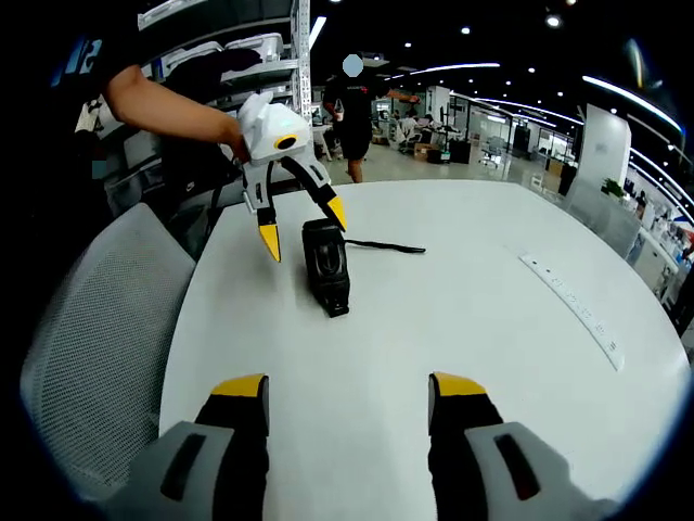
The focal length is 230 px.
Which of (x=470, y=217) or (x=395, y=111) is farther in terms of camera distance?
(x=395, y=111)

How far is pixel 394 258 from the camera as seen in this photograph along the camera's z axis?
0.351 m

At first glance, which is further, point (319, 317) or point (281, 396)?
point (319, 317)

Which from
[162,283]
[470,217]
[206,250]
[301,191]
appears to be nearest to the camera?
[162,283]

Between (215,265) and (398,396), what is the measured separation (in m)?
0.343

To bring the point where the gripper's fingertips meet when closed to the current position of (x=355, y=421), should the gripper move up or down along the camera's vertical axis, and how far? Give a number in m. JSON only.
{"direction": "down", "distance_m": 0.071}

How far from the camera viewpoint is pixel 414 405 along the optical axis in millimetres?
176

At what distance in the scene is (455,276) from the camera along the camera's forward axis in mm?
314

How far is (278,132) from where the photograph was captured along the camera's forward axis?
20.7 centimetres

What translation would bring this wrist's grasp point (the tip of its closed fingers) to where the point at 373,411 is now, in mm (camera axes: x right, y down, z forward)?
(17, 65, 48)

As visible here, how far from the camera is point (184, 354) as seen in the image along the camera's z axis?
0.209 m

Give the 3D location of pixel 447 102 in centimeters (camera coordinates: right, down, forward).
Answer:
(250.9, -426.5, 442.4)

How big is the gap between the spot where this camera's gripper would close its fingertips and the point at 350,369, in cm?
9.2

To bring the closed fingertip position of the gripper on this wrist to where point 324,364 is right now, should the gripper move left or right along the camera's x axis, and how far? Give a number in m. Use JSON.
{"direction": "left", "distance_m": 0.029}

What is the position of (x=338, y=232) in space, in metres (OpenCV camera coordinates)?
(-0.013, -0.039, 0.255)

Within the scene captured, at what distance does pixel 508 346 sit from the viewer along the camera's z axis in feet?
0.698

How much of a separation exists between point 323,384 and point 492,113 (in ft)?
21.576

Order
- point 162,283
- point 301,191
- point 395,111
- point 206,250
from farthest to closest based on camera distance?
point 395,111 > point 301,191 > point 206,250 > point 162,283

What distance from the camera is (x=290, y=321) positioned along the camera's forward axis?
258 mm

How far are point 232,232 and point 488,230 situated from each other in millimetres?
543

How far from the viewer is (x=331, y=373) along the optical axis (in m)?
0.206

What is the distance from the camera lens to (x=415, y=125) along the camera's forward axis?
432.8 cm

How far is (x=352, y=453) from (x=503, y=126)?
260.00 inches

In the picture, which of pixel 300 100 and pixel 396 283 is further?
pixel 300 100

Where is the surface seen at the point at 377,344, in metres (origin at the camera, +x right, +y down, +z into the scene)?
(0.029, 0.081, 0.232)

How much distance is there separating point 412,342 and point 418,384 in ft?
0.165

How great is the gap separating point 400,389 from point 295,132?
28.2 cm
